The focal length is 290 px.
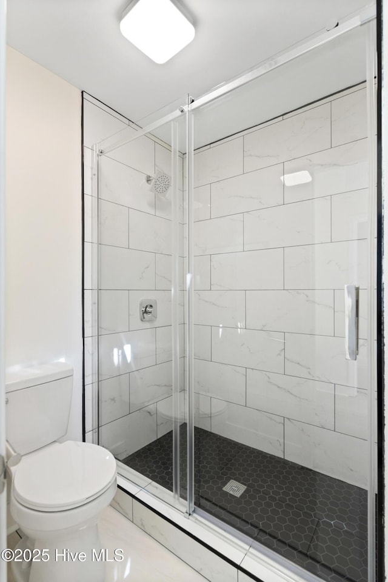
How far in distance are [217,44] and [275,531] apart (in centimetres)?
227

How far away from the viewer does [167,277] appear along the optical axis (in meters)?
1.59

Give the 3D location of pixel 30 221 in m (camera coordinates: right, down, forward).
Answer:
(-0.86, -0.37, 1.54)

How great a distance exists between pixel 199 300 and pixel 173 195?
22.9 inches

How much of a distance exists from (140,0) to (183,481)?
2.14 meters

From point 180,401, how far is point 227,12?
1814 millimetres

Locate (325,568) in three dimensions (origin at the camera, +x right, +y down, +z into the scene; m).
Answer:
(0.50, 1.06, 1.11)

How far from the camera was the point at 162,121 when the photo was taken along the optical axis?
5.26ft

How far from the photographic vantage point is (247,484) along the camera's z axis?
147 centimetres

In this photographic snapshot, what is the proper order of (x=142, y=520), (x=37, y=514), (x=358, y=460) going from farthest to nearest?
(x=142, y=520), (x=358, y=460), (x=37, y=514)

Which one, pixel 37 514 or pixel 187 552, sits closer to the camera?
pixel 37 514

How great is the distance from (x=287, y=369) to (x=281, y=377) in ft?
0.19

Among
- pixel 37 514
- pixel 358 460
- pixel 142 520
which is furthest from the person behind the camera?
pixel 142 520

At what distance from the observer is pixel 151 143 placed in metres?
1.68

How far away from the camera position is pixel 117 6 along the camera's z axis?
1.24 m

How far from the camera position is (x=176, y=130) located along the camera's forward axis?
152cm

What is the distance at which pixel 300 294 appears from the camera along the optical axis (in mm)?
1488

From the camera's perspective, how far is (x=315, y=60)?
49.7 inches

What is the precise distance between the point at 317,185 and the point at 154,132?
95 cm

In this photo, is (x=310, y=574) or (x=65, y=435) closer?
(x=310, y=574)

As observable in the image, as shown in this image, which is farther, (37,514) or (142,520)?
(142,520)

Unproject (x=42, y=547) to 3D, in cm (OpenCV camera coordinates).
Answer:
(-59, 100, 113)

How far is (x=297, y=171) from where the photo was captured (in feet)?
4.99
